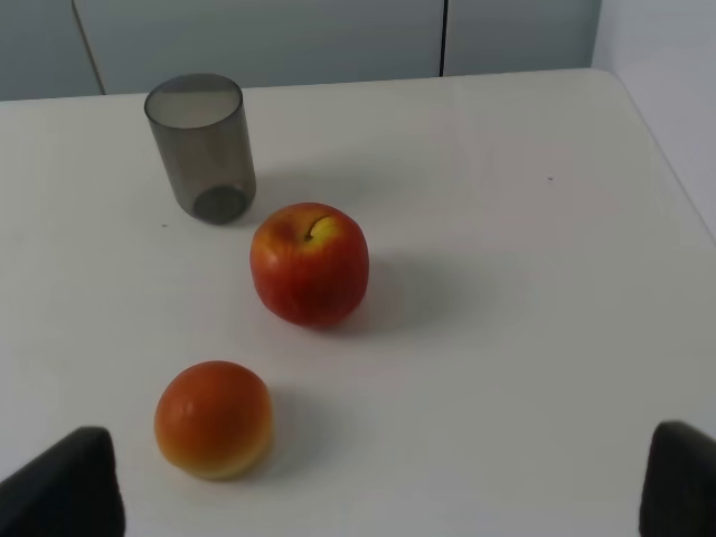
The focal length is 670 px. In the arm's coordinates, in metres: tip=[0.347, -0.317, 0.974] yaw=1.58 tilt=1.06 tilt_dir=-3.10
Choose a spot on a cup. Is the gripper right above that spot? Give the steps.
Cup: at (195, 111)
Going straight down, the gripper lands: below the picture
Error right in the picture ≈ -0.135 m
Error up in the picture ≈ 0.358 m
Picture right, in the arm's axes = (cos(yaw), sin(yaw)) = (cos(1.58), sin(1.58)) = (-0.009, 1.000)
Picture up, in the arm's axes = (-sin(yaw), cos(yaw)) = (-1.000, -0.009)
Move = error right * picture right + error up * picture up = -0.135 * (-0.009, 1.000) + 0.358 * (-1.000, -0.009) = (-0.357, -0.138) m
New position = tip + move = (0.347, -0.317) + (-0.357, -0.138) = (-0.010, -0.455) m
Length of the move = sqrt((-0.357)^2 + (-0.138)^2) = 0.383 m
Lined up (within 0.02 m)? 0.383 >= 0.02, so no
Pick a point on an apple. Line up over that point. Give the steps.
Apple: at (309, 251)
Going straight down, the gripper lands: below the picture
Error right in the picture ≈ -0.043 m
Error up in the picture ≈ 0.215 m
Picture right, in the arm's axes = (cos(yaw), sin(yaw)) = (cos(1.58), sin(1.58)) = (-0.009, 1.000)
Picture up, in the arm's axes = (-sin(yaw), cos(yaw)) = (-1.000, -0.009)
Move = error right * picture right + error up * picture up = -0.043 * (-0.009, 1.000) + 0.215 * (-1.000, -0.009) = (-0.215, -0.045) m
New position = tip + move = (0.347, -0.317) + (-0.215, -0.045) = (0.132, -0.362) m
Length of the move = sqrt((-0.215)^2 + (-0.045)^2) = 0.220 m
Lined up to begin with (within 0.02 m)? 0.220 >= 0.02, so no
